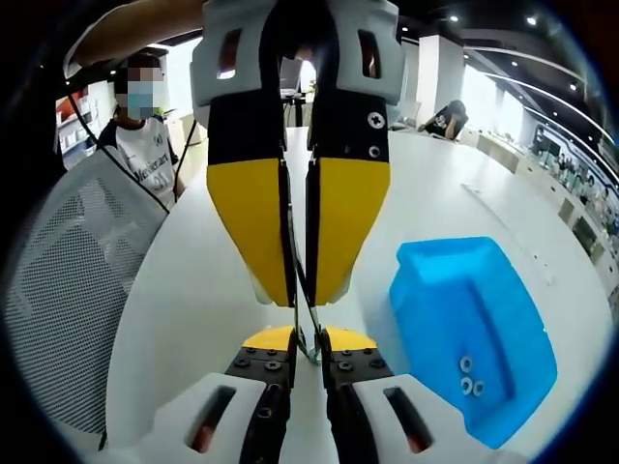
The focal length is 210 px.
[request] Tell me whether the spot at pixel [142, 259] is closer to the camera than the spot at pixel [162, 216].
a) No b) Yes
[reply] b
[request] Checking: how far is the spot at pixel [193, 155] from the spot at pixel [202, 181]?
a) 9729 millimetres b) 3407 millimetres c) 5757 millimetres d) 2016 millimetres
[reply] b
[request] Estimate how far the spot at pixel [142, 259] lies from the spot at pixel [162, 216] in the physical scene.
a) 38 millimetres b) 78 millimetres
[reply] b
[request] What depth would a depth sensor at the camera report for the spot at pixel [162, 356]?
a) 114 millimetres b) 232 millimetres
[reply] a
[request] Need the camera-distance difference: the spot at pixel [193, 155] minus the spot at pixel [395, 286].
a) 2764 millimetres b) 5302 millimetres
[reply] a
[request] Say the depth of the spot at pixel [202, 181].
a) 347 millimetres b) 182 millimetres
[reply] a
